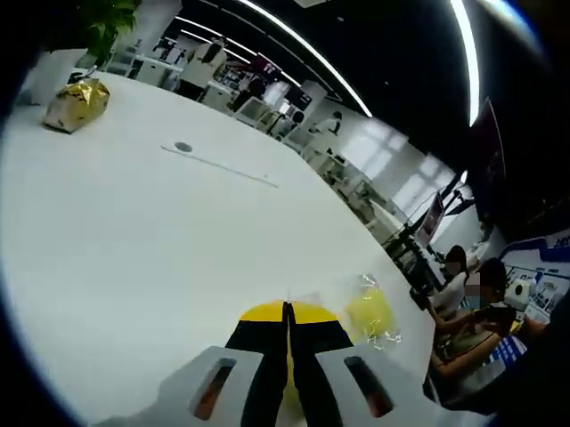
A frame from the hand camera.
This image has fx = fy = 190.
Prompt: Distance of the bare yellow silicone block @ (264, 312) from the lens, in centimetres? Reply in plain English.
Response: From where the picture was taken, the bare yellow silicone block @ (264, 312) is about 8.6 cm away.

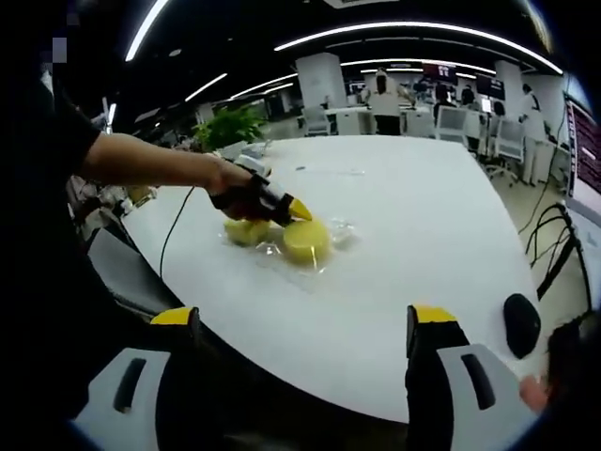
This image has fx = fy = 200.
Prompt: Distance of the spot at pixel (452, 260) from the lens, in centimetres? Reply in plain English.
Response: From where the picture was taken, the spot at pixel (452, 260) is about 25.3 cm away.

